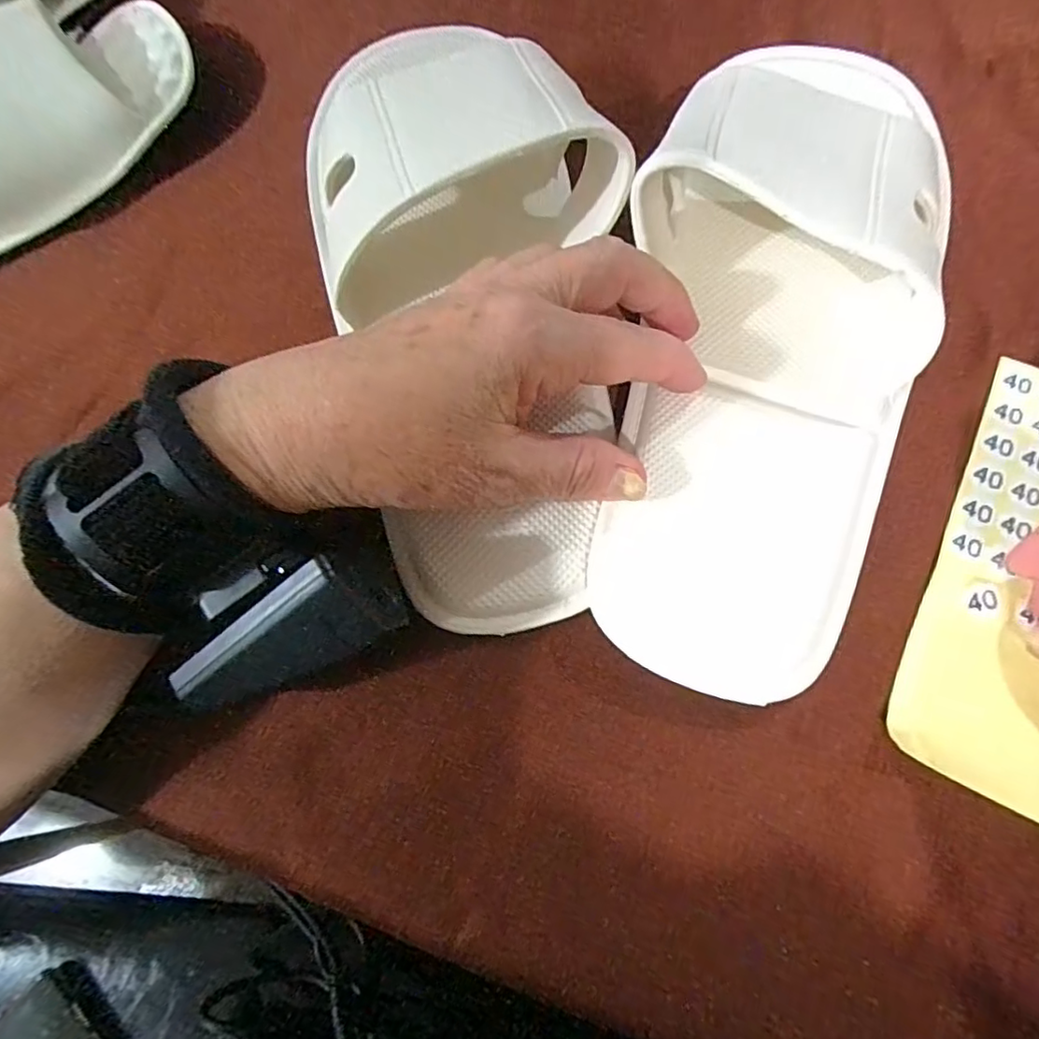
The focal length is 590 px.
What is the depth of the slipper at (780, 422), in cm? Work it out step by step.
Edges: (813, 48), (736, 703)
Physical span across the line of sight ~ 23.1 cm
Apparent span = sqrt((813 - 736)**2 + (703 - 48)**2) = 660 px
Distance = focal length * physical span / apparent span = 590 * 23.1 / 660 = 20.6 cm
